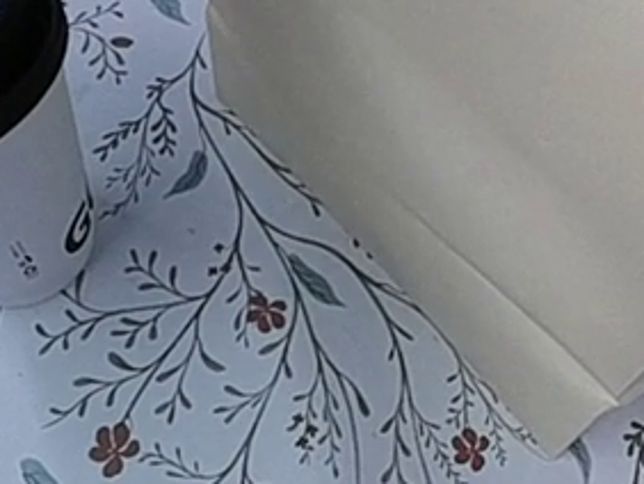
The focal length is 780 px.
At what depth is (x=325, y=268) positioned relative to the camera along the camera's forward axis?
294 mm

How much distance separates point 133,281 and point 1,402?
0.07m

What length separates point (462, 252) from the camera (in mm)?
233

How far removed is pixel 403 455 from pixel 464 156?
0.11 metres

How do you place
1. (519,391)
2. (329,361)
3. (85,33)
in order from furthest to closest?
(85,33), (329,361), (519,391)

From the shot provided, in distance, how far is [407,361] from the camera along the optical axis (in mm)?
274

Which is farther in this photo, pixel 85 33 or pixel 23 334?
pixel 85 33

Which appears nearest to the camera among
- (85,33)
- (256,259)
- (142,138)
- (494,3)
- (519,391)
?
(494,3)

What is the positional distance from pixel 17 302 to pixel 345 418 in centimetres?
13.0

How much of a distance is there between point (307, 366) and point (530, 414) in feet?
0.26

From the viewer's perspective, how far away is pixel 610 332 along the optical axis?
0.19 m

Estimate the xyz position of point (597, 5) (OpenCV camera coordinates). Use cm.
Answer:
(5.2, -4.6, 13.8)

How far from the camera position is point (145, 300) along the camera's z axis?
11.22 inches

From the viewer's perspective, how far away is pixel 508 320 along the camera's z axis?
0.758 ft

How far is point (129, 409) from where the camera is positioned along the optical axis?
0.26 meters

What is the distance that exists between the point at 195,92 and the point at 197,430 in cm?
15.7

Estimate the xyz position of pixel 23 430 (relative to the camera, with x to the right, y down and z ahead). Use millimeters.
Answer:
(-105, 65, 255)

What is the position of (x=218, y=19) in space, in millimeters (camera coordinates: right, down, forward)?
(-39, -86, 290)

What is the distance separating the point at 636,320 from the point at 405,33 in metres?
0.09

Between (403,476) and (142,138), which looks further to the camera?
(142,138)

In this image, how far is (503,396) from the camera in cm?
26.3

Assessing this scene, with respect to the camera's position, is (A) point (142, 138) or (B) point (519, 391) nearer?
(B) point (519, 391)

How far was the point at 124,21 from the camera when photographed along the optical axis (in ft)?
1.21
